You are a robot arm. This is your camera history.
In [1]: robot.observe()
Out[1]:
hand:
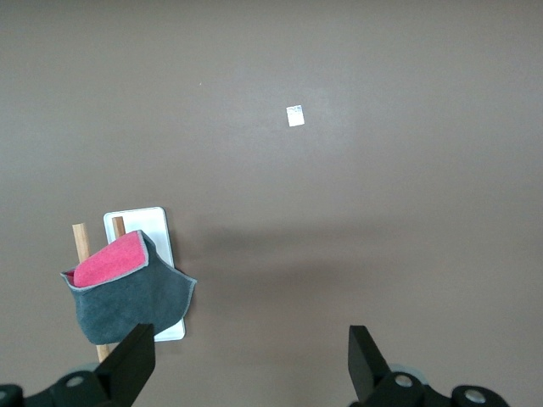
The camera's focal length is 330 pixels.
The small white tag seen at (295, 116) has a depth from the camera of five hundred twenty-nine millimetres.
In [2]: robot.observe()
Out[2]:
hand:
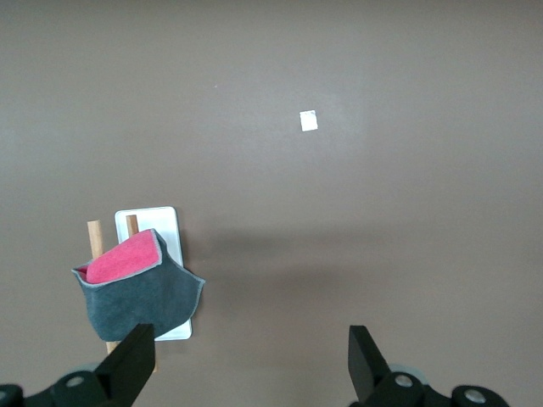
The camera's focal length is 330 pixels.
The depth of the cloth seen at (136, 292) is four hundred fifty-nine millimetres.
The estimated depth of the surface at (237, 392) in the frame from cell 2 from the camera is six hundred one millimetres.
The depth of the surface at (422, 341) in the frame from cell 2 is five hundred seventy-one millimetres.
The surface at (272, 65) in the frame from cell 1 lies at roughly five hundred twenty-one millimetres from the camera.
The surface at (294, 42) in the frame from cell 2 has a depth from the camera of five hundred twenty-three millimetres.
